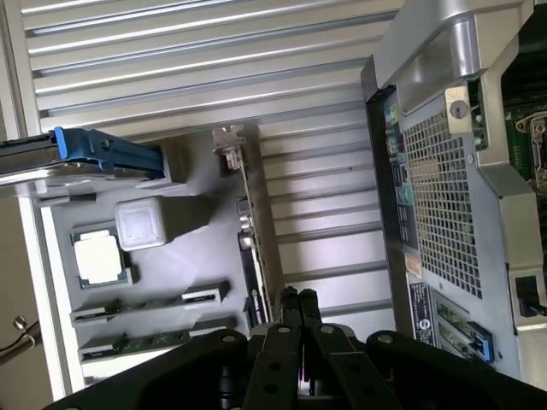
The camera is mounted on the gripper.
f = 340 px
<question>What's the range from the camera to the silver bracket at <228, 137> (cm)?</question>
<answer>~20.5cm</answer>
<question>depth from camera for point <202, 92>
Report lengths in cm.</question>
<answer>~33.1cm</answer>
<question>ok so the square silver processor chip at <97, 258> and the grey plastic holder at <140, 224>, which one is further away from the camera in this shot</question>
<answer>the square silver processor chip</answer>
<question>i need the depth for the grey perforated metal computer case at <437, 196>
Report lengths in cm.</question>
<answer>~22.5cm</answer>
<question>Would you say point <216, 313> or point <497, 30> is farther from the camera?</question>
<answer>point <216, 313></answer>
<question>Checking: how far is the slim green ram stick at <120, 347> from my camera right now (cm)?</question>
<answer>~32.2cm</answer>
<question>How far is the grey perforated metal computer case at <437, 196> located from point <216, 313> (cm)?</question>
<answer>~22.6cm</answer>
